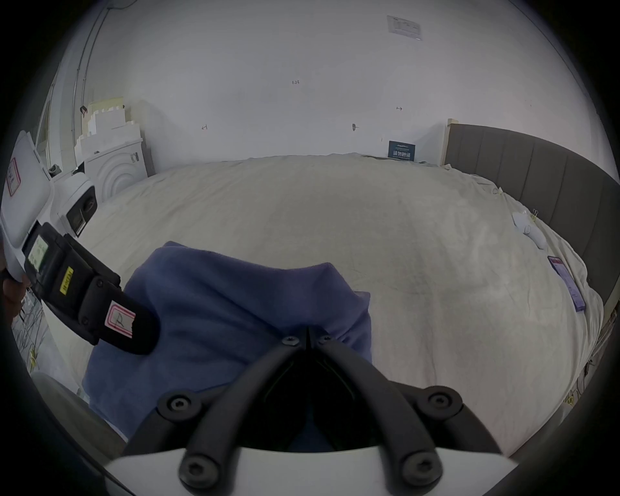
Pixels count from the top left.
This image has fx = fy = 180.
Question: From the camera's point of view, is the surface at x=229, y=229 or the surface at x=240, y=150 farther away?
Answer: The surface at x=240, y=150

Question: Need the farther of the surface at x=232, y=133 and the surface at x=227, y=335 from the camera.
Answer: The surface at x=232, y=133

Question: Given the surface at x=365, y=158 and the surface at x=388, y=303, return the one farther from the camera.
Answer: The surface at x=365, y=158

Question: How far from the camera would you say the surface at x=464, y=271 is?
Answer: About 17.9 cm

Question: If you measured straight from the surface at x=232, y=133 to the surface at x=365, y=158 with a ruler, what would you get?
Answer: About 84.7 cm

Question: The surface at x=240, y=150 is how far from the surface at x=227, y=335?
Answer: About 122.2 cm

Question: Tell me how far it is between the surface at x=464, y=271 and the surface at x=229, y=229.
Answer: About 33.4 cm

